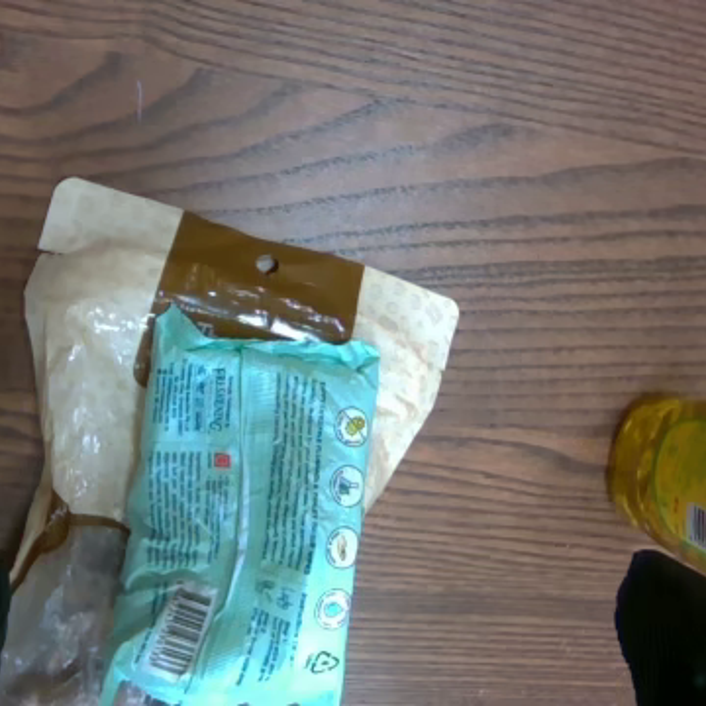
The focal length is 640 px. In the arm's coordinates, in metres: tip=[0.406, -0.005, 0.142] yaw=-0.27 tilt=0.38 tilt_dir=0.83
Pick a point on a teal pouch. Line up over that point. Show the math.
Teal pouch: at (259, 404)
Going straight down, the gripper lands at: (240, 421)
Error right in the image ≈ 0.006 m
Error up in the image ≈ 0.005 m
Image right, in the arm's axes = (cos(yaw), sin(yaw)) = (cos(-0.27), sin(-0.27)) = (0.964, -0.267)
Image up, in the arm's axes = (-sin(yaw), cos(yaw)) = (0.267, 0.964)
Move = error right × image right + error up × image up = 0.006 × (0.964, -0.267) + 0.005 × (0.267, 0.964) = (0.007, 0.003) m
Goal = tip + move = (0.406, -0.005) + (0.007, 0.003) = (0.413, -0.002) m
Length of the move = √(0.007² + 0.003²) = 0.008 m
Lined up before the move (within 0.02 m)? 0.008 < 0.02, so yes
